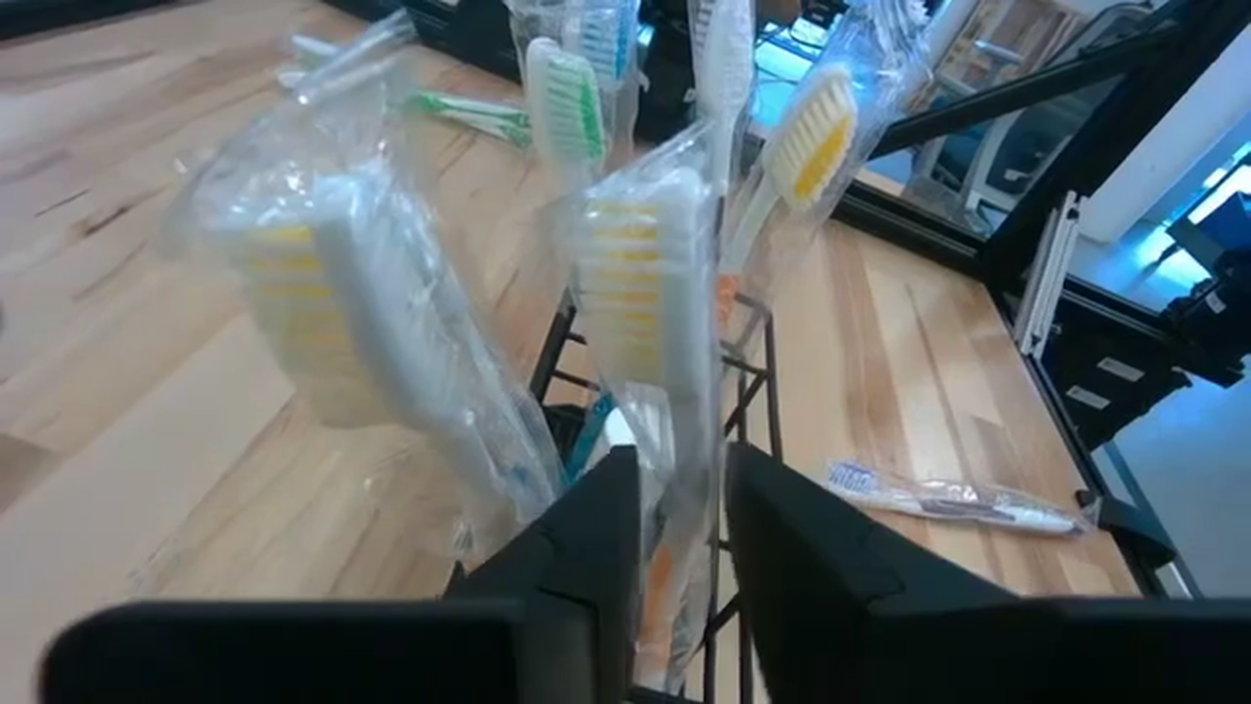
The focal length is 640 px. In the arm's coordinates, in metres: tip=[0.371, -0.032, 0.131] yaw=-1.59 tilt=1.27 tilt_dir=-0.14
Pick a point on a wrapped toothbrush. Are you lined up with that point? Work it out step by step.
Wrapped toothbrush: at (636, 274)
Spot straight below the gripper: below the picture
Offset right in the picture ≈ -0.018 m
Offset up in the picture ≈ 0.016 m
Picture right, in the arm's axes = (cos(yaw), sin(yaw)) = (cos(-1.59), sin(-1.59)) = (-0.019, -1.000)
Picture up, in the arm's axes = (-sin(yaw), cos(yaw)) = (1.000, -0.019)
Move = offset right × picture right + offset up × picture up = -0.018 × (-0.019, -1.000) + 0.016 × (1.000, -0.019) = (0.016, 0.018) m
Goal = tip + move = (0.371, -0.032) + (0.016, 0.018) = (0.387, -0.014) m
Length of the move = √(0.016² + 0.018²) = 0.024 m
Lined up (within 0.02 m)? 0.024 ≥ 0.02, so no
